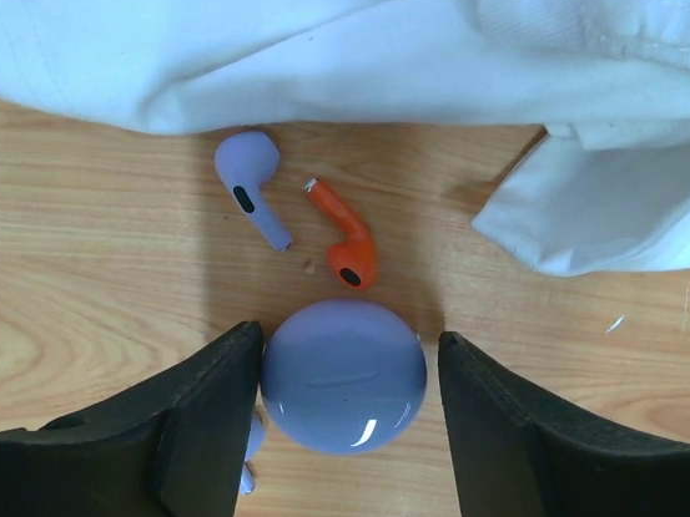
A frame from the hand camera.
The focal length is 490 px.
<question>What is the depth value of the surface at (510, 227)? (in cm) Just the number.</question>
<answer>12.6</answer>
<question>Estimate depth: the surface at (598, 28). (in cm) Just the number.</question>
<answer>8.4</answer>
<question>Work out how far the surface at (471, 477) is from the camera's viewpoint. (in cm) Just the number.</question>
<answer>10.3</answer>
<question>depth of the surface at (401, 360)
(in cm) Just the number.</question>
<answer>13.5</answer>
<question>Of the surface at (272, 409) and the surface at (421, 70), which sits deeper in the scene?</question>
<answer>surface at (272, 409)</answer>
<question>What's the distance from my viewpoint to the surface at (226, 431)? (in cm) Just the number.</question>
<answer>10.9</answer>
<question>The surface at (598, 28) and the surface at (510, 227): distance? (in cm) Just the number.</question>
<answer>5.2</answer>
